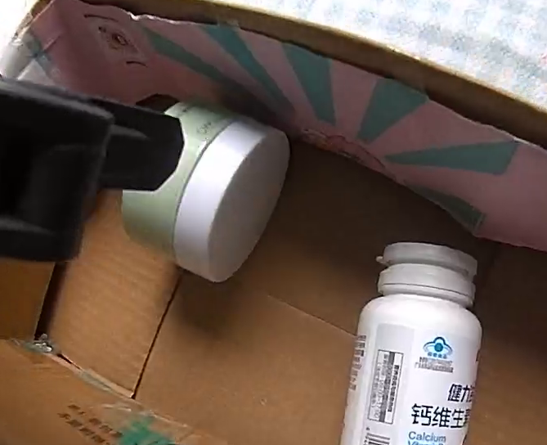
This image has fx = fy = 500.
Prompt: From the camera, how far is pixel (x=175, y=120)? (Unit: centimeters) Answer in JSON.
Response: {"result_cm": 12}

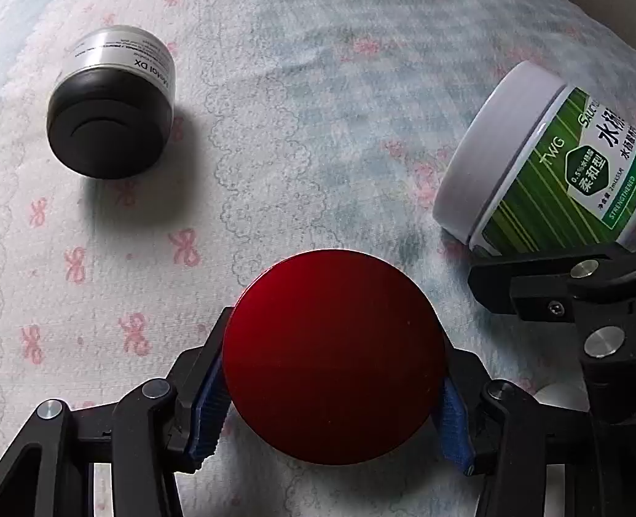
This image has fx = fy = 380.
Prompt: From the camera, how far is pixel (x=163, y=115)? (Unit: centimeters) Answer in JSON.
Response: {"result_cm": 13}

